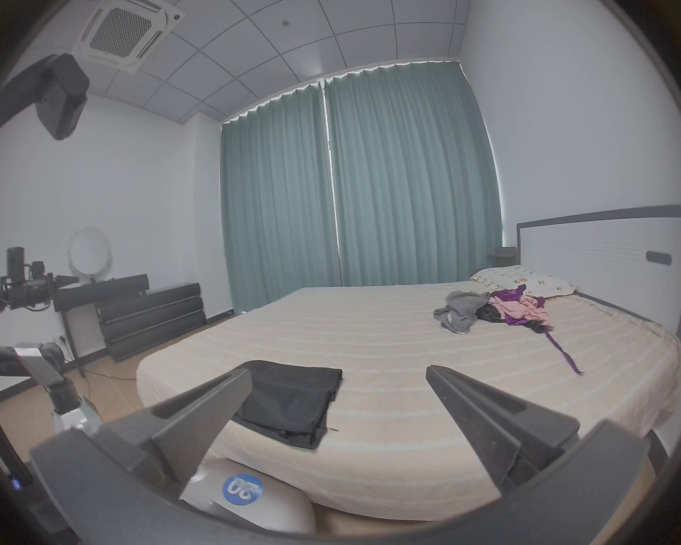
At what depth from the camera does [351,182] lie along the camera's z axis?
1.86 m

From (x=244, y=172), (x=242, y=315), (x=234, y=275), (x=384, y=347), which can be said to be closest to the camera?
(x=384, y=347)

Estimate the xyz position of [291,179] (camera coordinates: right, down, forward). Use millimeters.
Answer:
(-553, -1061, 2026)

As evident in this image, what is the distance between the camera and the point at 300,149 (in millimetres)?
1946

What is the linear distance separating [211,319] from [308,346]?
214.3 cm

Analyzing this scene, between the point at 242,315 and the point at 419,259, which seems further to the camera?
the point at 419,259

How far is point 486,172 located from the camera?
149.5 cm

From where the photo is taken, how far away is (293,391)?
396 mm

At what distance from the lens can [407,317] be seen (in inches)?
32.60

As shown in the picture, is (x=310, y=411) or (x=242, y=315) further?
(x=242, y=315)

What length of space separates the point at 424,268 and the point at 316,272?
112.8 cm

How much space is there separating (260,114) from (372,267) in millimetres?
2472

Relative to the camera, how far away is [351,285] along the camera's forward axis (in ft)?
6.62

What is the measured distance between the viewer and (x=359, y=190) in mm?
1855

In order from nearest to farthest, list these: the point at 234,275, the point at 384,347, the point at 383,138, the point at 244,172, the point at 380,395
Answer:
the point at 380,395, the point at 384,347, the point at 383,138, the point at 244,172, the point at 234,275

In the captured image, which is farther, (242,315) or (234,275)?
(234,275)

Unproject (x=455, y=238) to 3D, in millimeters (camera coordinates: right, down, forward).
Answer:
(1102, -325, 1687)

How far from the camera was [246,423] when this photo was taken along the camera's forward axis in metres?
0.30

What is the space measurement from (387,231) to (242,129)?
7.948ft

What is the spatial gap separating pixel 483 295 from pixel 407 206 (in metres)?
1.25

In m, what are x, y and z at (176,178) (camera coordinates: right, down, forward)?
(-2.136, -1.244, 1.876)

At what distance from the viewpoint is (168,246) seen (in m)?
1.82

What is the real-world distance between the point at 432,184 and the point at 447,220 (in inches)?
14.83
